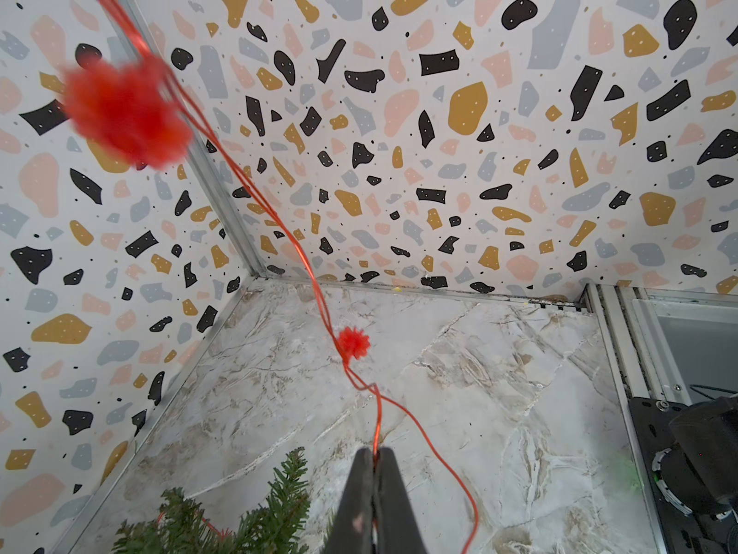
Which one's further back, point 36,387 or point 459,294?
point 459,294
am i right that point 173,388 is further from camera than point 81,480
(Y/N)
Y.
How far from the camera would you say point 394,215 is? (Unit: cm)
59.6
